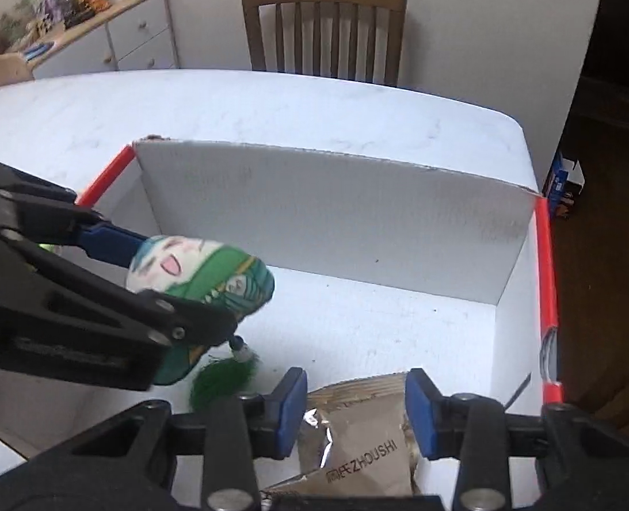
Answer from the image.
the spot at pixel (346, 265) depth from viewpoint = 0.31 metres.
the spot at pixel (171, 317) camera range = 0.15 metres.
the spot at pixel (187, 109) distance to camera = 0.54 metres.
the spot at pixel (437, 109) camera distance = 0.50 metres.
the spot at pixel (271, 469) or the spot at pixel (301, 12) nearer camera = The spot at pixel (271, 469).
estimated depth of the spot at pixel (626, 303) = 1.14 metres.
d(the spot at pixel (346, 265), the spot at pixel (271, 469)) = 0.15 metres.
